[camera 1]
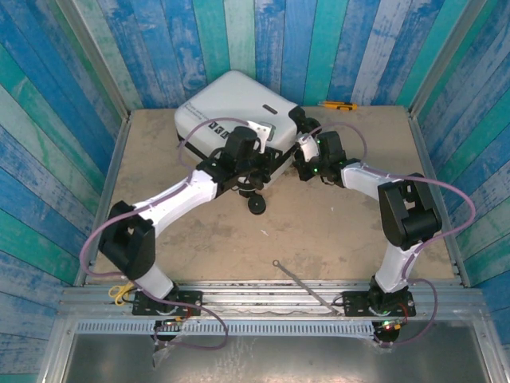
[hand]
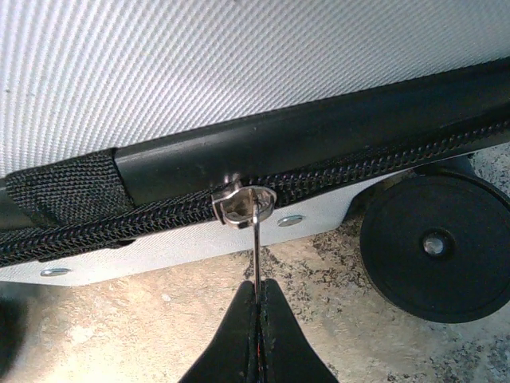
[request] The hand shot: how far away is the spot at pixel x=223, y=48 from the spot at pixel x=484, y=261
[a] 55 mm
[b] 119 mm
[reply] b
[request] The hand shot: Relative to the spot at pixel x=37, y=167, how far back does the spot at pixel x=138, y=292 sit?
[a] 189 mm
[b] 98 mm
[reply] b
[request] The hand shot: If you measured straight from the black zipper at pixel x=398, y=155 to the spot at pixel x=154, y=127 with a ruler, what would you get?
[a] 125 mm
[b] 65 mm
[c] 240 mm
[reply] b
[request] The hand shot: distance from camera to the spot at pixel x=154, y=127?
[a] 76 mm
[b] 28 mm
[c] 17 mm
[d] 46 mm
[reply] a
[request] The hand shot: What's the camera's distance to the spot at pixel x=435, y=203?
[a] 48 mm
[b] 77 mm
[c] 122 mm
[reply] c
